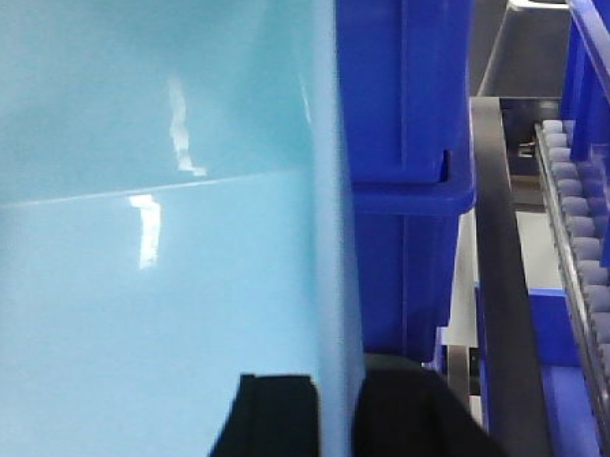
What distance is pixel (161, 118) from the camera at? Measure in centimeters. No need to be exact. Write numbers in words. twenty-six centimetres
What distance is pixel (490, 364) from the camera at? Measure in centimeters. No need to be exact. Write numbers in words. fifty centimetres
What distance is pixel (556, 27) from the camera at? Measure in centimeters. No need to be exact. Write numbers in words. eighty-five centimetres
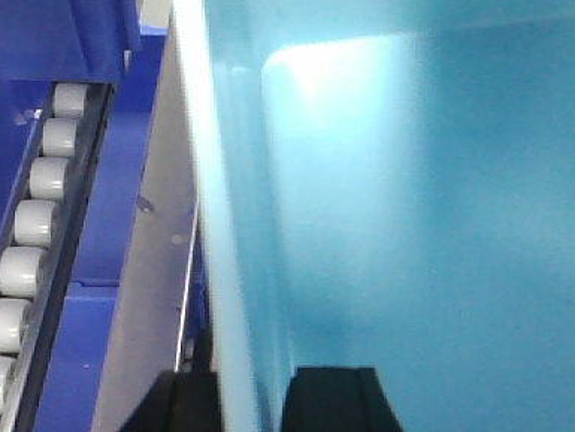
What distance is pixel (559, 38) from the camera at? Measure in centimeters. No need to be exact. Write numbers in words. twenty centimetres
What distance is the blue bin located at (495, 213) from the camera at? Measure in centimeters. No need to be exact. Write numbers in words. twenty centimetres
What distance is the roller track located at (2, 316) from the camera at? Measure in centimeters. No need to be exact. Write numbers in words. forty-one centimetres
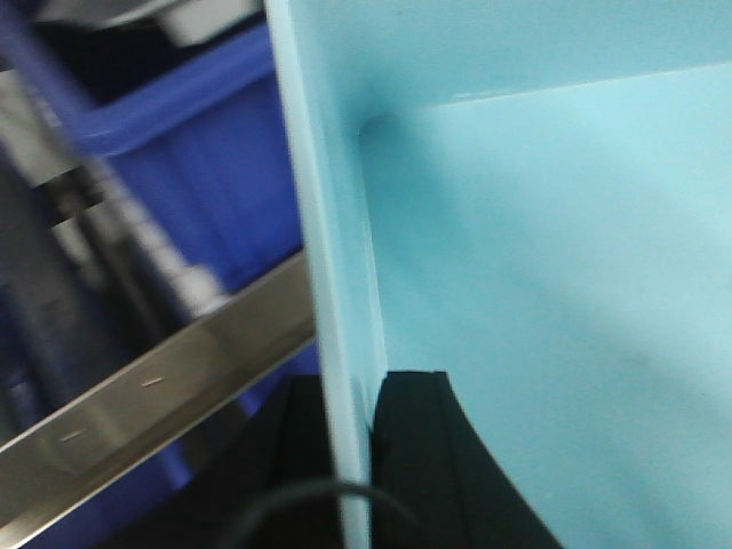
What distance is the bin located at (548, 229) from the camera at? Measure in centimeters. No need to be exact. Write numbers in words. eighteen centimetres
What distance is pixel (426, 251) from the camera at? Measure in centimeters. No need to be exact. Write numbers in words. nineteen centimetres
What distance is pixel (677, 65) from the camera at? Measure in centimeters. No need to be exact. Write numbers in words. nineteen centimetres
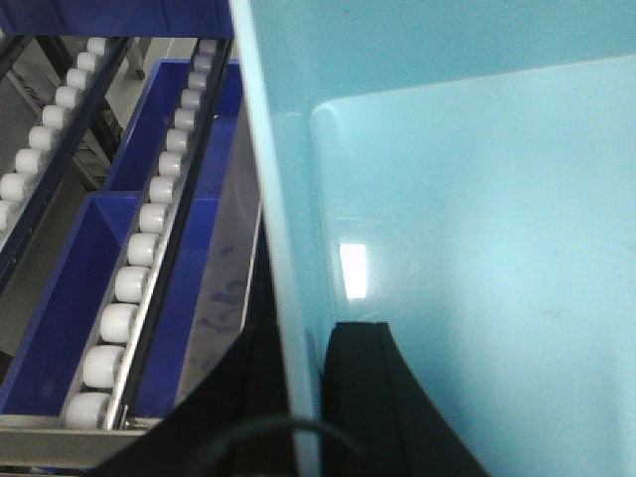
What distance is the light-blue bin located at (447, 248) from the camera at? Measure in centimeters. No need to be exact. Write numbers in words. nineteen centimetres
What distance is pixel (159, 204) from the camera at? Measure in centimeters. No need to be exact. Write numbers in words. forty-six centimetres
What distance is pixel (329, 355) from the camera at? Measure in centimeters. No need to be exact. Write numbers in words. ten centimetres
